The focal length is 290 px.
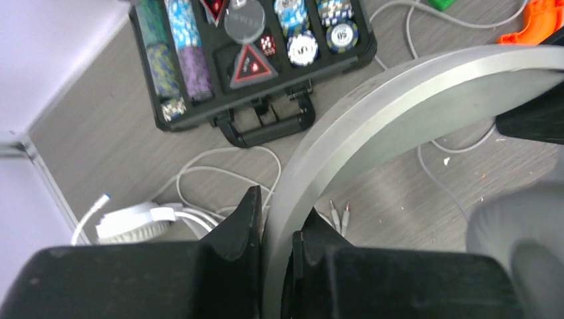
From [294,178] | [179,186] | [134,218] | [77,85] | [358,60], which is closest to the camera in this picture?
[294,178]

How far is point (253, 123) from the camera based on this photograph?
443 mm

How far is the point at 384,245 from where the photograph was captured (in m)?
0.398

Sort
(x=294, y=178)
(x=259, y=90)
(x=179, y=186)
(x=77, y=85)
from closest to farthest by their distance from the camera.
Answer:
(x=294, y=178), (x=259, y=90), (x=179, y=186), (x=77, y=85)

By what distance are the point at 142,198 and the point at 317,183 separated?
1.646ft

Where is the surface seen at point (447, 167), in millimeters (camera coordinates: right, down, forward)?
(216, 8, 371)

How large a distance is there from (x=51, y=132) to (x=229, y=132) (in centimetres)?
41.7

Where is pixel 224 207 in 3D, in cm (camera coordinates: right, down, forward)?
(-9.3, 7.5, 46.6)

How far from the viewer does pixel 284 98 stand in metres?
0.425

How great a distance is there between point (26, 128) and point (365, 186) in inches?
27.21

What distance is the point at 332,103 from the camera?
0.410m

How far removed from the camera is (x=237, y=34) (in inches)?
15.23

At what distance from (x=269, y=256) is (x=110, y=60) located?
22.67 inches

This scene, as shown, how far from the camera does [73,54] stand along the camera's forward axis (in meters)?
0.534

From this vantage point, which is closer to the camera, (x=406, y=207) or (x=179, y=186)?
(x=406, y=207)

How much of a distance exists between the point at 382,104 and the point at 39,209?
758 millimetres

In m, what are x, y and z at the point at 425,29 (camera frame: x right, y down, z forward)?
(0.188, -0.173, 0.373)

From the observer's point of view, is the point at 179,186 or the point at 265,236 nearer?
the point at 265,236

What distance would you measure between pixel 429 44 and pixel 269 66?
0.211 metres

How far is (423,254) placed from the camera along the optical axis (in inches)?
1.39

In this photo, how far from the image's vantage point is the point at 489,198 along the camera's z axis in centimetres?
35.9

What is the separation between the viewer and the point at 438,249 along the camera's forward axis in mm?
377

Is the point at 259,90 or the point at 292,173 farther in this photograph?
the point at 259,90
